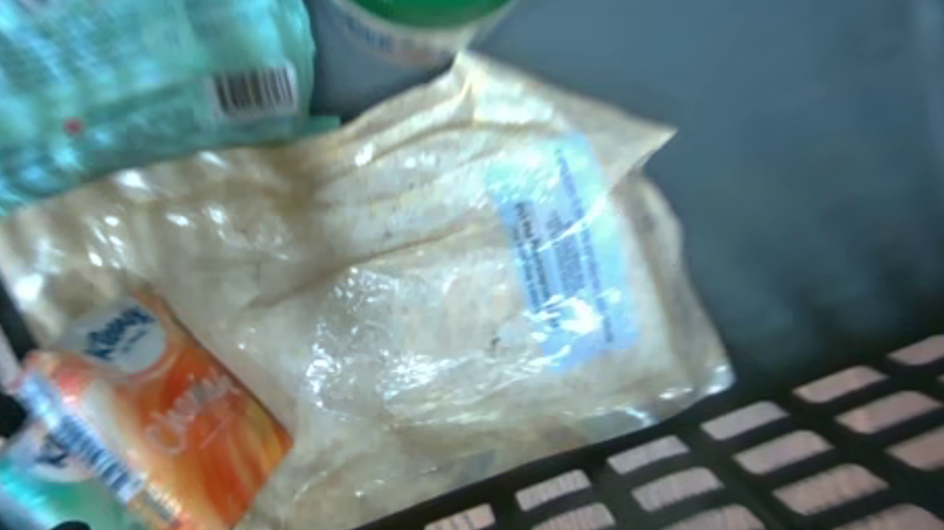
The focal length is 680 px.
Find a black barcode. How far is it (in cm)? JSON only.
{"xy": [256, 94], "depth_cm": 21.5}
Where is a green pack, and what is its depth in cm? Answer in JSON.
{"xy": [98, 65], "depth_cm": 20.8}
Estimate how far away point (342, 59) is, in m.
0.23
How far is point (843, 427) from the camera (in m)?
0.22
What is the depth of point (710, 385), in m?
0.25
